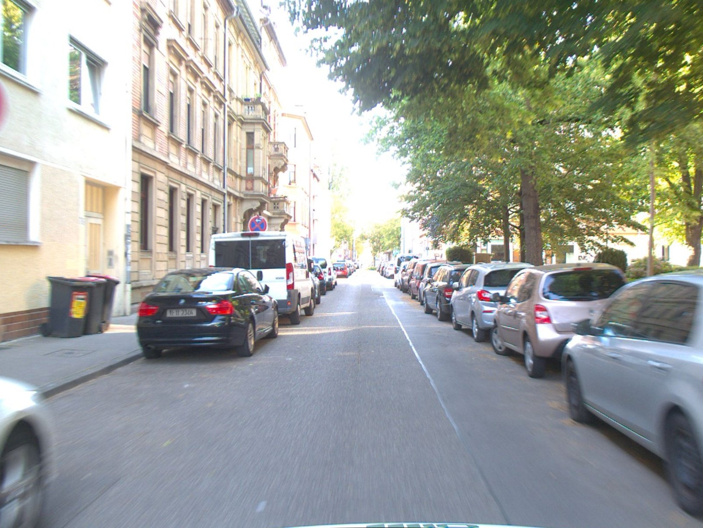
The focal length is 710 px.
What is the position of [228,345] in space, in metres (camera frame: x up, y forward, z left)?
(-1.22, 11.32, 1.94)

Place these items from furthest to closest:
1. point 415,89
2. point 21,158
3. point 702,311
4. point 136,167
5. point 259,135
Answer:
point 259,135 → point 136,167 → point 415,89 → point 21,158 → point 702,311

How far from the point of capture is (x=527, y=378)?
9397 millimetres

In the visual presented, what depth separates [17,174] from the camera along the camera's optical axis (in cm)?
1290

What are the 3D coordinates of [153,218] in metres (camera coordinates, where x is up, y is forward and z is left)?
(1.24, 20.56, 5.66)

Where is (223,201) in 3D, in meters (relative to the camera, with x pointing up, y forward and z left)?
(2.55, 30.87, 5.51)

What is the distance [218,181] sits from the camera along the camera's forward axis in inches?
1170

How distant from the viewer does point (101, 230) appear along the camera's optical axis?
1766 cm

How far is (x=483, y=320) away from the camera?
13.7m

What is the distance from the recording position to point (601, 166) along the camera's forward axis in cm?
3370

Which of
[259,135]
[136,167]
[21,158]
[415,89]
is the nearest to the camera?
[21,158]

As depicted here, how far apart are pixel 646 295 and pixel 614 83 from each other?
257 inches

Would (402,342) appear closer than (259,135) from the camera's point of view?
Yes

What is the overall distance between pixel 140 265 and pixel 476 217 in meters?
24.9

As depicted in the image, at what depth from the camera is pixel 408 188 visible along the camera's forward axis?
40.1 meters

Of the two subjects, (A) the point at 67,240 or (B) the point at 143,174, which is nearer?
(A) the point at 67,240

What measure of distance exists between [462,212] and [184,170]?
67.7 feet

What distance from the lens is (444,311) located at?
19.0 metres

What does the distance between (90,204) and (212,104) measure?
12534 millimetres

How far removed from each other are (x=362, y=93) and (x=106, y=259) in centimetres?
791

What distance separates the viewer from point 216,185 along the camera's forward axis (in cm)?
2887

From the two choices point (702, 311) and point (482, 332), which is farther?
point (482, 332)

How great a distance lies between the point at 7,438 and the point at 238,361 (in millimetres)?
7443
